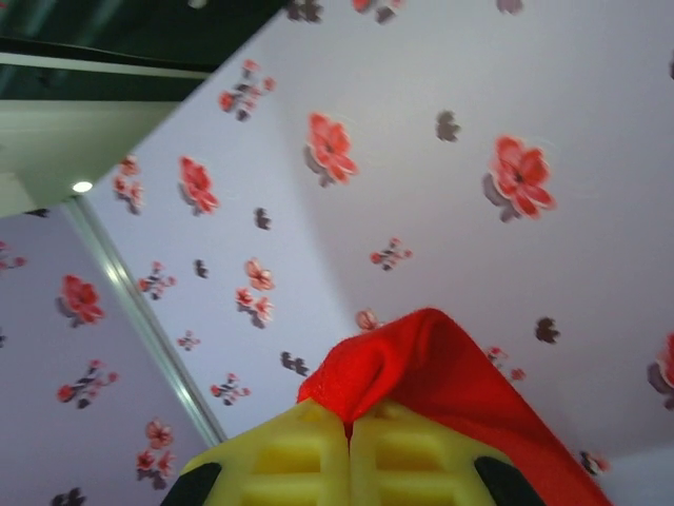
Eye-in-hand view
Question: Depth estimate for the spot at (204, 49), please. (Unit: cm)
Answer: 245.9 centimeters

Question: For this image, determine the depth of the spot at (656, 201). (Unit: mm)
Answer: 497 millimeters

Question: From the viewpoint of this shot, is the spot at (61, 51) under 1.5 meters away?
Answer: no

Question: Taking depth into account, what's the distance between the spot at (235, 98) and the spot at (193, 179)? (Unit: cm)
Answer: 18.5 centimeters

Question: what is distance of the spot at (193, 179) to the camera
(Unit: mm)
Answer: 792 millimeters

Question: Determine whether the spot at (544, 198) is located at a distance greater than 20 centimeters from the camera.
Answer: yes

